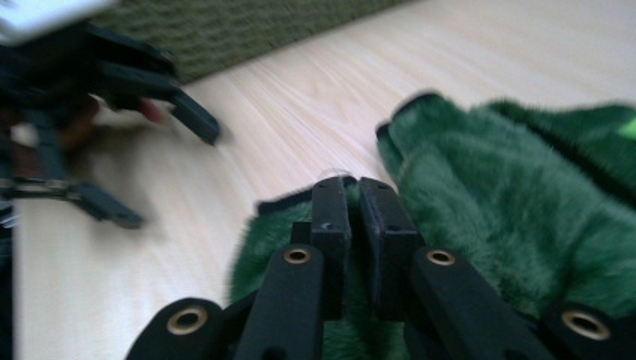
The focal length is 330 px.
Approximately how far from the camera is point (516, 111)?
0.696 ft

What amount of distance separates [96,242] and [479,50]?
1.127 ft

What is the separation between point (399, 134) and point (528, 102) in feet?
0.413

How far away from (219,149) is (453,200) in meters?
0.174

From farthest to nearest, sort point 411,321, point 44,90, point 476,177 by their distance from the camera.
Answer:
1. point 44,90
2. point 476,177
3. point 411,321

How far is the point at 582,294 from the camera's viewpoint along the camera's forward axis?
122mm

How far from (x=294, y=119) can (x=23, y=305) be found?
0.683 ft

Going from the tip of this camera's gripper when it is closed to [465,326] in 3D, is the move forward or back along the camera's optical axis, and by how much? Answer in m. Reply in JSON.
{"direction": "back", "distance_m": 0.063}

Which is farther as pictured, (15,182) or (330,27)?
(330,27)

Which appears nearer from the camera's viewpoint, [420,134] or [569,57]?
[420,134]

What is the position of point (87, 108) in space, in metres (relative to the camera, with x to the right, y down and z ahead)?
(-0.168, -0.053, 0.238)

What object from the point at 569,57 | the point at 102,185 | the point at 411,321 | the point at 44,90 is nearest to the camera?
the point at 411,321

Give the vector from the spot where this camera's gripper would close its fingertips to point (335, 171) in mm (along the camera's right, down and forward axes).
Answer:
(4, -15, 112)

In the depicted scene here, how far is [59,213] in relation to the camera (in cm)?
22.7

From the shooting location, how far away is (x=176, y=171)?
24.1cm

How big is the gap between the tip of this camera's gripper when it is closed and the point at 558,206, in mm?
95

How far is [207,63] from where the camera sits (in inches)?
11.97

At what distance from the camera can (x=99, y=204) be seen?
185mm

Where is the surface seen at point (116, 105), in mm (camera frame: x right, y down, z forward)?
(-159, -60, 256)

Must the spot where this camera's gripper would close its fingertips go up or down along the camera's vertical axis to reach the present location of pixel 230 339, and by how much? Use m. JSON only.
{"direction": "down", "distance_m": 0.021}

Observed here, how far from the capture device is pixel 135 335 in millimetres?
169

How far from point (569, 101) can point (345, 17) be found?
0.222 metres

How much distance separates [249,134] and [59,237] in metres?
0.146

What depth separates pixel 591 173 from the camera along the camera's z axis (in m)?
0.170

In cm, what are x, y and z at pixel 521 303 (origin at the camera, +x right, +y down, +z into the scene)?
(8.8, 5.3, 13.8)

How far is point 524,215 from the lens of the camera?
0.142 m

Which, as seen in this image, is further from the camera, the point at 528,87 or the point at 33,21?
the point at 528,87
